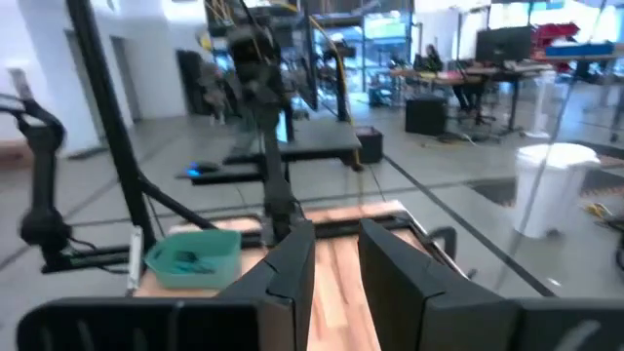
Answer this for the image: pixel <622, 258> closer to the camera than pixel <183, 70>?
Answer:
Yes.
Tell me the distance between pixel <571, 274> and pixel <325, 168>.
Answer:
2.44 metres.
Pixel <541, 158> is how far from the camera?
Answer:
2.04 metres.
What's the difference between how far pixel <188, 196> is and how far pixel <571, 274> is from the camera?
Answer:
1.20 metres.
